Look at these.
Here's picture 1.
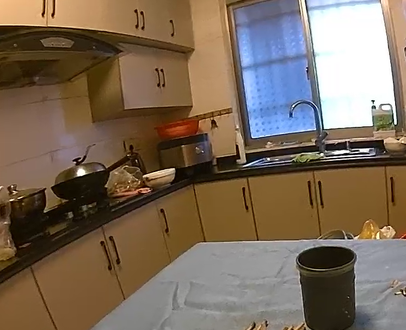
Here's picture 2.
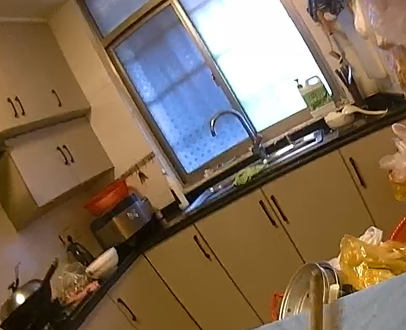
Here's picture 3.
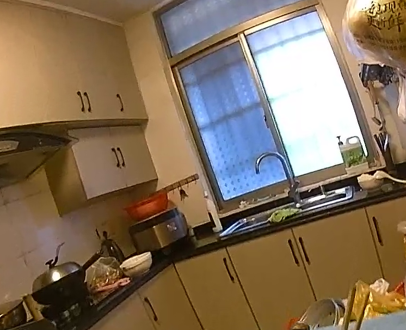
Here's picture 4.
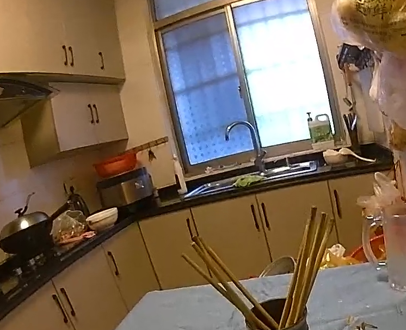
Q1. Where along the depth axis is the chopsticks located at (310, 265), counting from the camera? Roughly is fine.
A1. roughly 0.4 m

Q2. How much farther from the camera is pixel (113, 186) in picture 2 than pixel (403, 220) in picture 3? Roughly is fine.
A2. 0.8 m

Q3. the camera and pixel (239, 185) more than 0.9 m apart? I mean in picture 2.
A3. yes

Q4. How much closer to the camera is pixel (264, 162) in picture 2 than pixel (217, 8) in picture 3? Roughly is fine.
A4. 0.7 m

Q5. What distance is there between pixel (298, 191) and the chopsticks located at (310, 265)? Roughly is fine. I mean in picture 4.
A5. roughly 1.3 m

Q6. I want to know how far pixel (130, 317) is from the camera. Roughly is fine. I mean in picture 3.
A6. roughly 1.4 m

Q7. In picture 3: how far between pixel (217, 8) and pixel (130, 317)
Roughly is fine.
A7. roughly 2.1 m

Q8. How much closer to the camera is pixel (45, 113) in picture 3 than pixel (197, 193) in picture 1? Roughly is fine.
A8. 0.4 m

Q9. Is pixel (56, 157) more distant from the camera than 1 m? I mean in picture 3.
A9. yes

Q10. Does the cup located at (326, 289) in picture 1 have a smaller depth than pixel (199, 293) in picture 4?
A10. yes

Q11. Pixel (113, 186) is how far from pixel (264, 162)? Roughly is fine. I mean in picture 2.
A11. roughly 1.0 m

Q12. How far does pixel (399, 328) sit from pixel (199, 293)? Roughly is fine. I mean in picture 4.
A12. roughly 0.5 m

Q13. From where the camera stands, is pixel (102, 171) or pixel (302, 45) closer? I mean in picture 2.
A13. pixel (302, 45)

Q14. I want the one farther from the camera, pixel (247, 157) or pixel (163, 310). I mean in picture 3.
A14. pixel (247, 157)

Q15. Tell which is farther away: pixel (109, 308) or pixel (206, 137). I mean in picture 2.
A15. pixel (206, 137)

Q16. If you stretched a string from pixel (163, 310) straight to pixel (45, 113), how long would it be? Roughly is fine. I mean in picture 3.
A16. roughly 1.2 m

